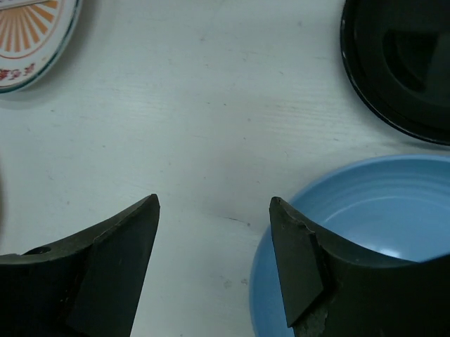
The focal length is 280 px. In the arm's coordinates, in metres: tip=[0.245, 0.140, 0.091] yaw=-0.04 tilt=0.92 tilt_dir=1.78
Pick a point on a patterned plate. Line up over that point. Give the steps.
Patterned plate: pixel (36, 31)
Spot straight below the gripper: (246, 193)
Gap right in the picture: about -0.213 m
Gap up in the picture: about 0.157 m
Picture right, in the arm's axes = (cos(yaw), sin(yaw)) = (cos(-0.04), sin(-0.04)) = (0.999, -0.040)
Picture up, in the arm's axes = (-sin(yaw), cos(yaw)) = (0.040, 0.999)
Move = gap right * picture right + gap up * picture up = -0.213 * (0.999, -0.040) + 0.157 * (0.040, 0.999) = (-0.207, 0.165) m
Target = tip + move = (0.245, 0.140) + (-0.207, 0.165) = (0.038, 0.305) m
Length of the move = sqrt((-0.207)^2 + 0.165^2) = 0.265 m
Lined up before moving (within 0.02 m)? 0.265 >= 0.02, so no
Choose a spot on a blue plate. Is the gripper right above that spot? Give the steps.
Blue plate: pixel (387, 203)
Spot straight below the gripper: (246, 193)
Gap right in the picture: about 0.099 m
Gap up in the picture: about -0.004 m
Picture right, in the arm's axes = (cos(yaw), sin(yaw)) = (cos(-0.04), sin(-0.04)) = (0.999, -0.040)
Picture up, in the arm's axes = (-sin(yaw), cos(yaw)) = (0.040, 0.999)
Move = gap right * picture right + gap up * picture up = 0.099 * (0.999, -0.040) + (-0.004) * (0.040, 0.999) = (0.099, -0.008) m
Target = tip + move = (0.245, 0.140) + (0.099, -0.008) = (0.344, 0.132) m
Length of the move = sqrt(0.099^2 + (-0.008)^2) = 0.099 m
Lined up (within 0.02 m)? 0.099 >= 0.02, so no
